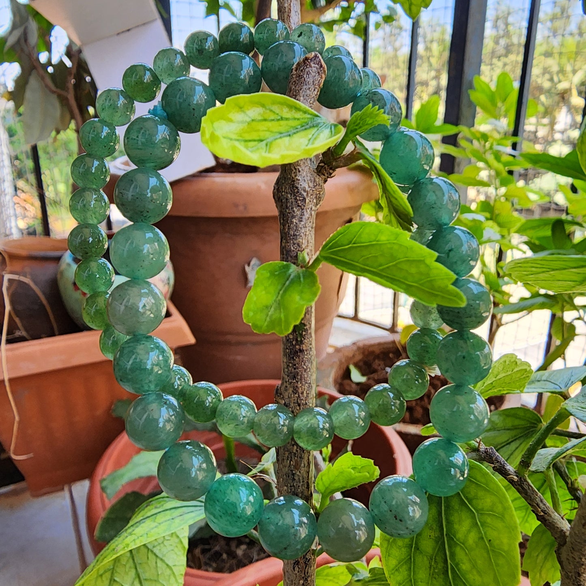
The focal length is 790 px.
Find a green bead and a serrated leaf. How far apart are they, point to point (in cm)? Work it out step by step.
Green bead: pixel (233, 505), depth: about 13.2 cm
Serrated leaf: pixel (391, 262), depth: about 11.7 cm
Offset across the image: about 4.7 cm
Depth offset = 13.2 - 11.7 = 1.5 cm
Total distance = sqrt(offset across the image^2 + depth offset^2) = sqrt(4.7^2 + 1.5^2) = 4.9 cm
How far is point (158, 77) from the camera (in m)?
0.153
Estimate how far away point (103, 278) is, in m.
0.164
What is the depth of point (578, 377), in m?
0.172
